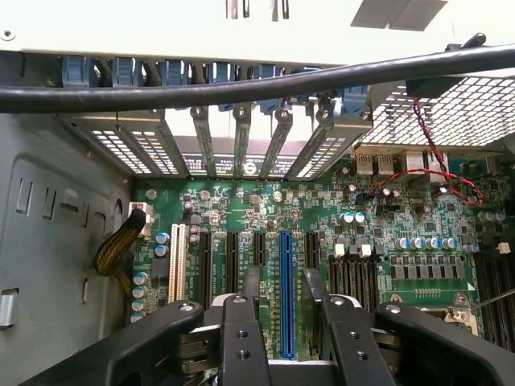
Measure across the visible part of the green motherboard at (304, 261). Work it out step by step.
Physical size ≈ 27.3 cm
Endpoints: (134, 259), (474, 263)
Apparent size = √((474 − 134)² + (263 − 259)²) = 340 px
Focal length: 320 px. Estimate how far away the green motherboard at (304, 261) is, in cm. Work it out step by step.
Depth = focal length × physical size ÷ apparent size = 320 × 27.3 ÷ 340 = 25.7 cm
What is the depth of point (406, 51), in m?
0.118
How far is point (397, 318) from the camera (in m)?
0.099
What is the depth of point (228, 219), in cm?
25.1
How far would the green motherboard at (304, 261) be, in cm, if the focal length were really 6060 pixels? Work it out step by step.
Depth = focal length × physical size ÷ apparent size = 6060 × 27.3 ÷ 340 = 486.6 cm
